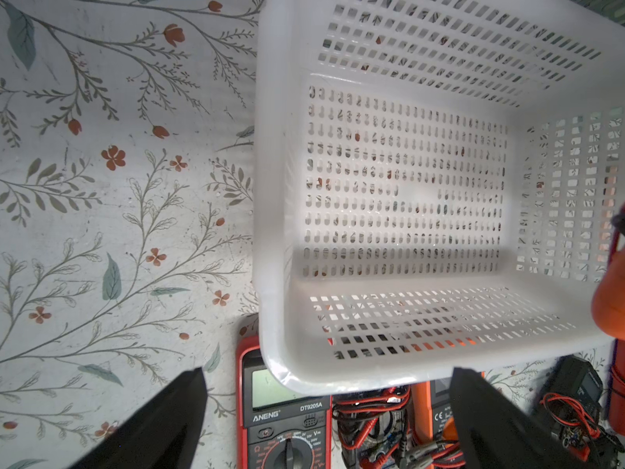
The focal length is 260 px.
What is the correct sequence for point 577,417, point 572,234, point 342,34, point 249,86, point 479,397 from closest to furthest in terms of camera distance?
point 479,397 < point 342,34 < point 249,86 < point 572,234 < point 577,417

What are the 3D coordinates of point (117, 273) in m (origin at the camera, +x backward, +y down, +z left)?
(-0.220, 0.030, 0.157)

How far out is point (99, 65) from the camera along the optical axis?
208mm

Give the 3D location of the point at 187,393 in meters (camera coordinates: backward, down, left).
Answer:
(-0.089, 0.049, 0.041)

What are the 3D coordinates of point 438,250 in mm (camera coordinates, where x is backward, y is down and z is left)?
(-300, 17, -148)

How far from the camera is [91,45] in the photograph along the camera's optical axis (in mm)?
206

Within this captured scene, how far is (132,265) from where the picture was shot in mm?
222

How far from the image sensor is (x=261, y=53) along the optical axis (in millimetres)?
140

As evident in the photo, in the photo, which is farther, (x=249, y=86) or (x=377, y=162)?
(x=377, y=162)

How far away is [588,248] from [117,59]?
46.2 cm

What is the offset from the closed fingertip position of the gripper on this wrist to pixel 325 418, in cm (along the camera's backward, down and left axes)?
(-15.2, 11.1, -0.8)

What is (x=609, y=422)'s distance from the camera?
0.405m

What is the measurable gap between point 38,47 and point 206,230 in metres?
0.166

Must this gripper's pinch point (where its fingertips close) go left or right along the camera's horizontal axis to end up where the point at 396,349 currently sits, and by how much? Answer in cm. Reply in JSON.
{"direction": "right", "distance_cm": 5.7}

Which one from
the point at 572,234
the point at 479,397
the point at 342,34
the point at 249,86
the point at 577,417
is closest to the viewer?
the point at 479,397

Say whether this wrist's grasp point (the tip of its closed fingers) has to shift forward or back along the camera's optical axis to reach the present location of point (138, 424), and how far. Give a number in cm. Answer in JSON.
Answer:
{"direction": "back", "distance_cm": 2.3}

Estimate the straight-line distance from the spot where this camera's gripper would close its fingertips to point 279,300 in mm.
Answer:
64

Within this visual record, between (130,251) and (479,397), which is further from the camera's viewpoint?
(130,251)

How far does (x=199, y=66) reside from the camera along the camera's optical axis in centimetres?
22.5

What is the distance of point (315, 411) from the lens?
0.243 metres

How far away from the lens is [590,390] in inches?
13.64

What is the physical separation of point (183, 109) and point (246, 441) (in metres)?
0.268

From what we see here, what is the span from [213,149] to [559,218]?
37.1 centimetres

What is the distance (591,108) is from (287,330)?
369 millimetres

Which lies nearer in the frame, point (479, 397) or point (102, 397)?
point (479, 397)

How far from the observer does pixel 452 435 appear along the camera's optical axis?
0.272 m

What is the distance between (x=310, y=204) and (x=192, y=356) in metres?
0.167
